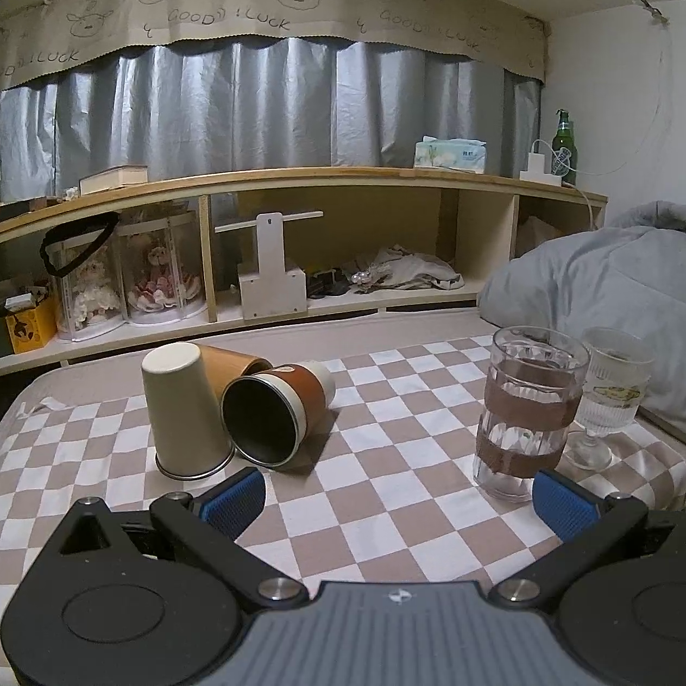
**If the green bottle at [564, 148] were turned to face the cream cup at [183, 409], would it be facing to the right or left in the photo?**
left

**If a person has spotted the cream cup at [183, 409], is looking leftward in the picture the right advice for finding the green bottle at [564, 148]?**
no

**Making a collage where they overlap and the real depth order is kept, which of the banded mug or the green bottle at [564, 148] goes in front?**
the banded mug

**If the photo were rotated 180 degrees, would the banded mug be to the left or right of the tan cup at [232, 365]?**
left

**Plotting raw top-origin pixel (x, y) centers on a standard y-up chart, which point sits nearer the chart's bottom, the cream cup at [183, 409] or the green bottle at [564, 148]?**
the green bottle

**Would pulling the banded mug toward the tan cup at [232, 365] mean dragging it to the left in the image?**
yes

